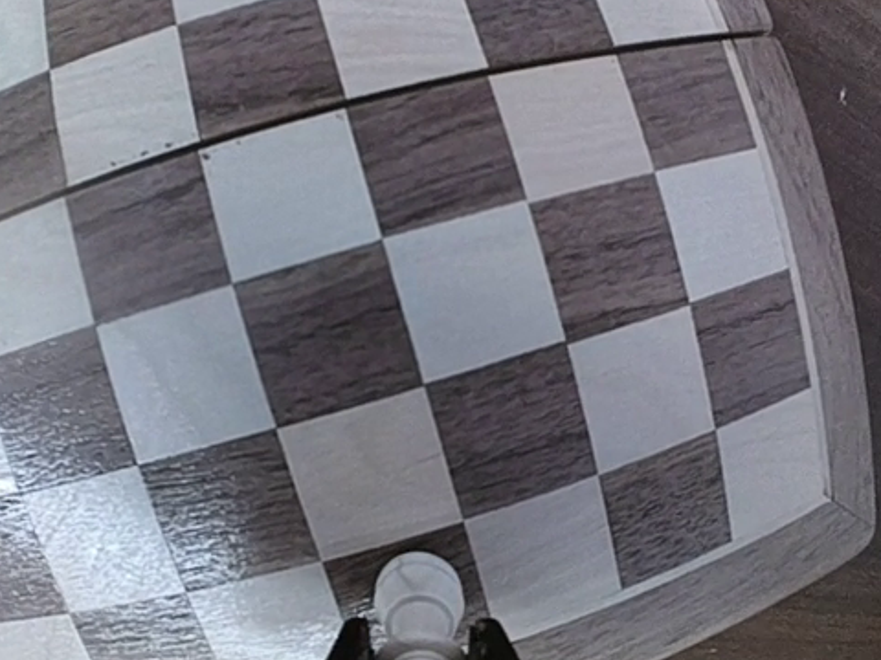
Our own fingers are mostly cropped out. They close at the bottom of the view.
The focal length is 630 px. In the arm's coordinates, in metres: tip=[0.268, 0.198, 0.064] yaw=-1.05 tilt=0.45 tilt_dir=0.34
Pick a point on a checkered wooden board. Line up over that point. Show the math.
Checkered wooden board: pixel (472, 321)
Where the gripper would land: (421, 649)
Offset right in the picture ≈ 0.015 m
Offset up in the picture ≈ 0.054 m
Picture right, in the arm's axes = (cos(yaw), sin(yaw)) = (cos(-1.05), sin(-1.05)) = (0.498, -0.867)
Picture up, in the arm's axes = (-sin(yaw), cos(yaw)) = (0.867, 0.498)
Move = offset right * picture right + offset up * picture up = 0.015 * (0.498, -0.867) + 0.054 * (0.867, 0.498) = (0.054, 0.014) m
New position = tip + move = (0.268, 0.198) + (0.054, 0.014) = (0.322, 0.212) m
Distance to move = sqrt(0.054^2 + 0.014^2) = 0.056 m
Lined up before the move (within 0.02 m)? 0.056 >= 0.02, so no
